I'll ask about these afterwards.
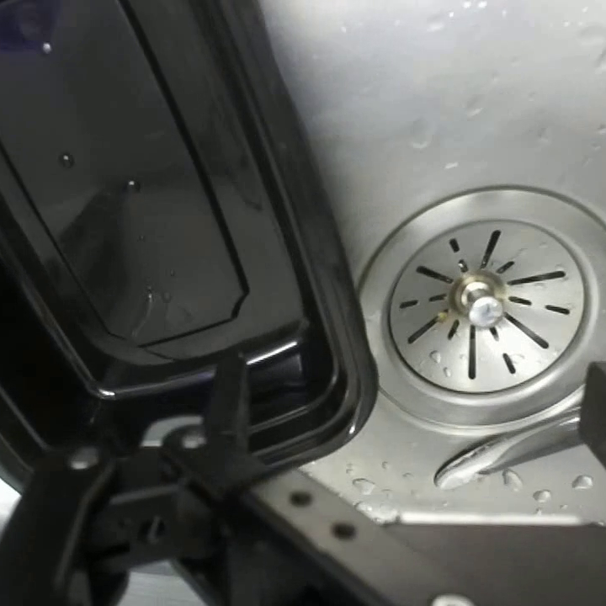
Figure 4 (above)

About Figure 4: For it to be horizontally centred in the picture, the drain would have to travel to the left.
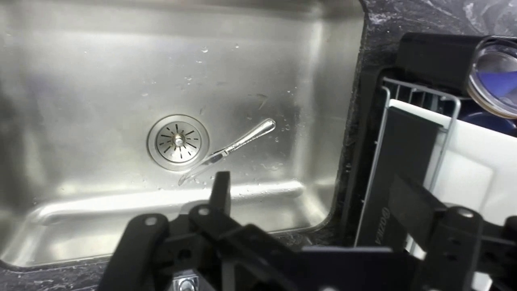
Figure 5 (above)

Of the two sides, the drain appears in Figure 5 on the left.
